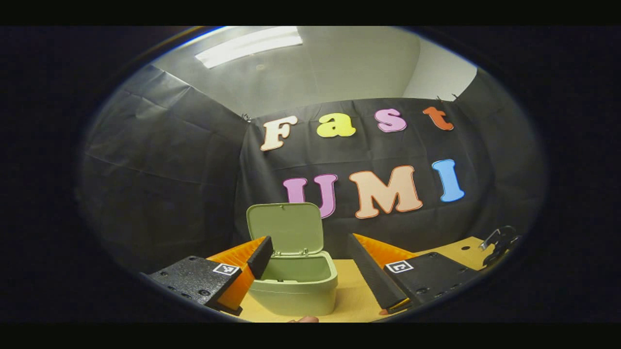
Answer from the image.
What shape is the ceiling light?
The ceiling light is a long, narrow rectangle.
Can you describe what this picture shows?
A fisheye view shows a gripper with black and orange jaws in front of a green container with its lid open, with colorful letters on a black backdrop behind it.
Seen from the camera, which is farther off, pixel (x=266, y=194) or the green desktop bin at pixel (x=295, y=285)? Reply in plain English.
I think pixel (x=266, y=194).
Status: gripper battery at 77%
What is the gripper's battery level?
The gripper's battery level is 77%.
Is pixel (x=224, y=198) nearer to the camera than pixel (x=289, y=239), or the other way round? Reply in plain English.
Pixel (x=289, y=239) is nearer the lens.
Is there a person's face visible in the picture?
No, there is no face visible in the picture.
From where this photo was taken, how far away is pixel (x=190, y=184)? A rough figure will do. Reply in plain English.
0.59 m.
